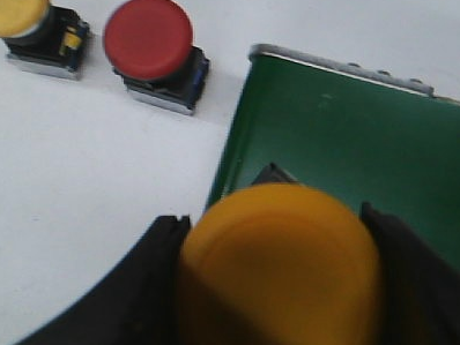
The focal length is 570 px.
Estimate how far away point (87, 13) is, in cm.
32.2
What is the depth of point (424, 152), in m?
0.236
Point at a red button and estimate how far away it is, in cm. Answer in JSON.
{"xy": [149, 30], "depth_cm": 24.0}
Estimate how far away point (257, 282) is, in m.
0.100
